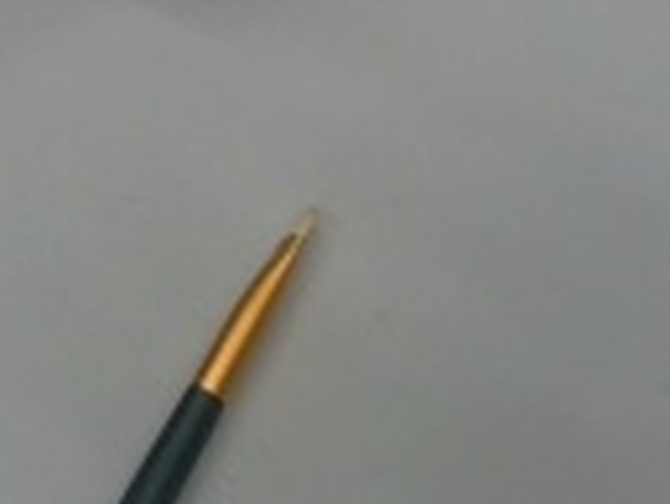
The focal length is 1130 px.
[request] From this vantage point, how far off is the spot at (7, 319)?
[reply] about 20.8 cm
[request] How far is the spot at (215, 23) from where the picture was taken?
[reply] about 24.5 cm
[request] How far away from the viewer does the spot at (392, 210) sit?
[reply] about 22.3 cm
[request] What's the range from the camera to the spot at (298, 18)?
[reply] about 24.7 cm
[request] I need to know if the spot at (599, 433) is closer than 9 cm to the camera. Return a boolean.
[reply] false
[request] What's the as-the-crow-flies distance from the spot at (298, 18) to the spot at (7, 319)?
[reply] about 9.2 cm
